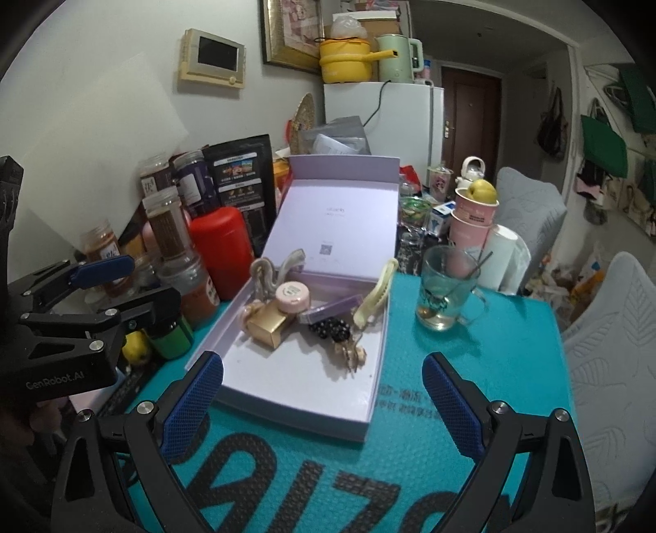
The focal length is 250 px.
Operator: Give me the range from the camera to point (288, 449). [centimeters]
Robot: 23.3 centimeters
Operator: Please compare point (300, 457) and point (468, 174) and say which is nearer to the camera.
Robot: point (300, 457)
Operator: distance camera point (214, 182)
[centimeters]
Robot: 43.3 centimeters
